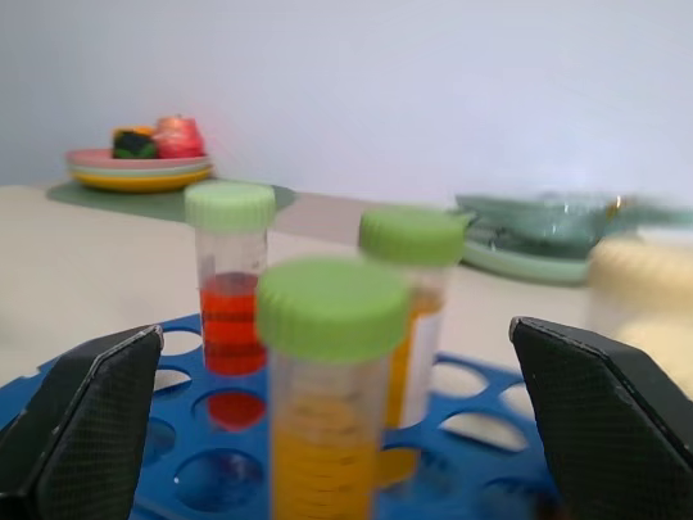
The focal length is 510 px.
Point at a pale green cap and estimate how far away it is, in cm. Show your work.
Pixel: (327, 308)
Edge pixels: (257, 310), (408, 310)
Span in pixels = 408 − 257 = 151 px
Actual span ≈ 3.4 cm
Depth = focal length × actual span / span in pixels = 510 × 3.4 / 151 = 11.5 cm
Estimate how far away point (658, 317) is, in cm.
13.2
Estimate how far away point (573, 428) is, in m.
0.079
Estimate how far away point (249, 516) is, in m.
0.149
